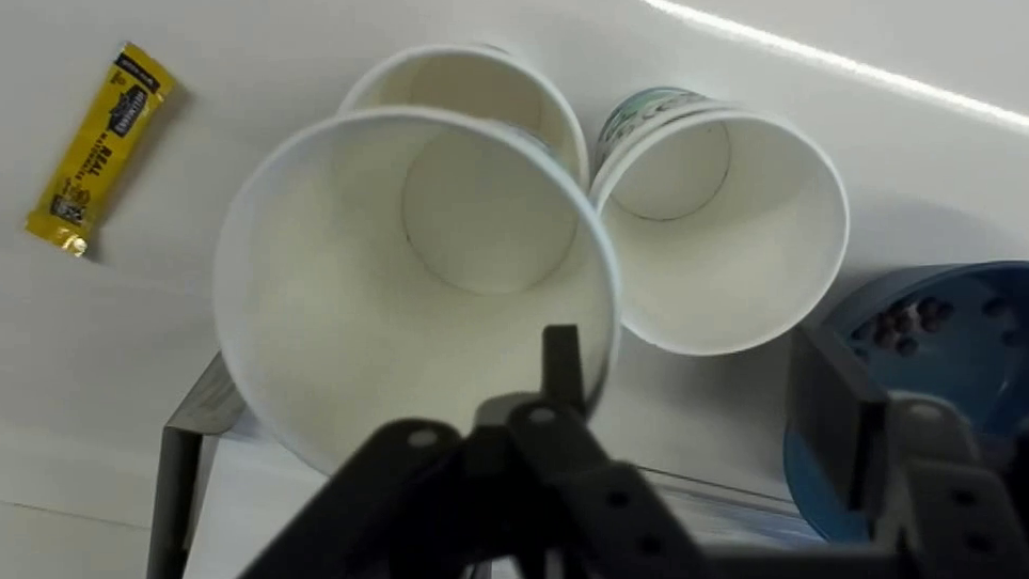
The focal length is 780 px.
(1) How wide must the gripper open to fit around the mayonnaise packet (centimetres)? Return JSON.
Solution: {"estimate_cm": 2.5}
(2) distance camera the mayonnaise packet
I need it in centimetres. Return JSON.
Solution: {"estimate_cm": 35.2}
